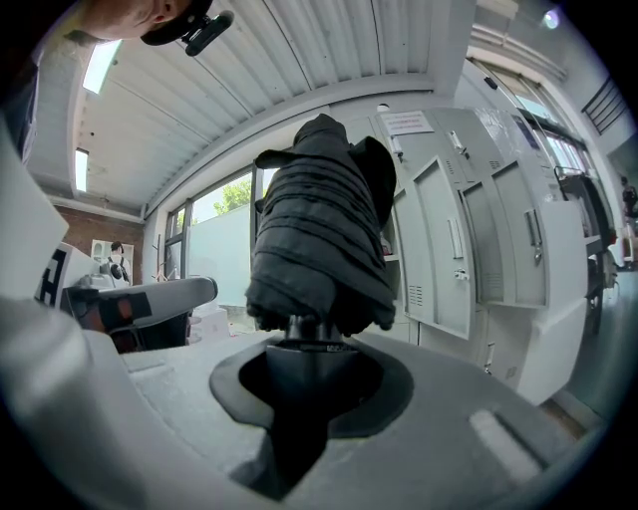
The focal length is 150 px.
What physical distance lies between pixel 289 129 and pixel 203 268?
1.571 metres

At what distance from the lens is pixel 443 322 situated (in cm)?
28.7

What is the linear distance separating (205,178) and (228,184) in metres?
0.389

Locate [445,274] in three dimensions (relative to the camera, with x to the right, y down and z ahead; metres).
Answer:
(0.300, 0.051, 0.295)

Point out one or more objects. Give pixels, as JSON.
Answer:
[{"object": "umbrella", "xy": [320, 239]}]

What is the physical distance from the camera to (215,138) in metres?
1.462

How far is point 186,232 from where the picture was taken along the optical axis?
6.897 feet

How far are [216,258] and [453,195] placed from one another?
7.458 ft

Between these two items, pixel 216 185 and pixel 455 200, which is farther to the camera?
pixel 216 185

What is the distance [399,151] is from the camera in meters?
0.497

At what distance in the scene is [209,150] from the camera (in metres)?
1.470

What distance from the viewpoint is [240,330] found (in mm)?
1503

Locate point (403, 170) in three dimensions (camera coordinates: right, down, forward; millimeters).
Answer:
(322, -313, 491)

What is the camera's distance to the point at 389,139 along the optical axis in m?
0.513

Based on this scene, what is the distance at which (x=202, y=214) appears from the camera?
2.071m

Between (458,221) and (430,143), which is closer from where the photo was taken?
(458,221)

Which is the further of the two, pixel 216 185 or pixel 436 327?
pixel 216 185

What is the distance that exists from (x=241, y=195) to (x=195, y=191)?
1.129 metres
